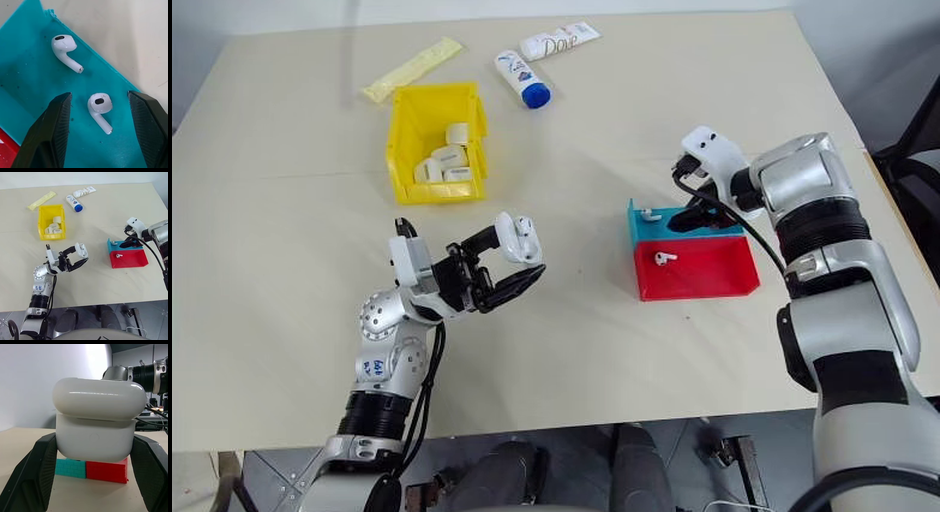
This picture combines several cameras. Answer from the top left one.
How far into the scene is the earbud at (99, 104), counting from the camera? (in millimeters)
That's 103 millimeters.

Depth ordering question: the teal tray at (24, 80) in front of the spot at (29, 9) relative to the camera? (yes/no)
no

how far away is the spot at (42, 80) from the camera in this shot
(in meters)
Depth: 0.123 meters.

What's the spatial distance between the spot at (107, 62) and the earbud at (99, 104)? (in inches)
My estimate is 1.5 inches.

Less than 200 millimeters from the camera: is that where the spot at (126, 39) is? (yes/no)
yes

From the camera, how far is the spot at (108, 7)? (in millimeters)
Close to 127 millimeters.

